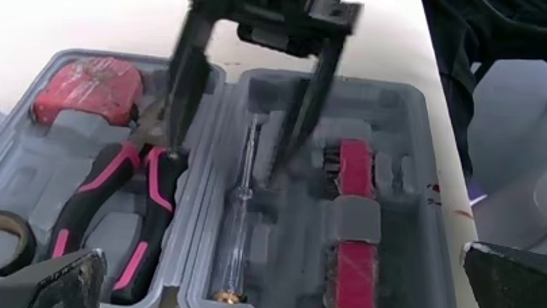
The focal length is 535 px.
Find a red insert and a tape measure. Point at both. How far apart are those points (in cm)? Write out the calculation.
Red insert: at (356, 284), depth ~ 23.2 cm
Tape measure: at (87, 91), depth ~ 31.4 cm
Gap across the image ~ 17.5 cm
Depth gap = 31.4 - 23.2 = 8.2 cm
Straight-line distance = sqrt(gap across the image**2 + depth gap**2) = sqrt(17.5**2 + 8.2**2) = 19.3 cm
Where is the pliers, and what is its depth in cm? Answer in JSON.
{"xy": [159, 195], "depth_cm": 26.0}
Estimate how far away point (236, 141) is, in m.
0.29
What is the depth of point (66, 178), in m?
0.27
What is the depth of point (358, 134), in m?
0.30
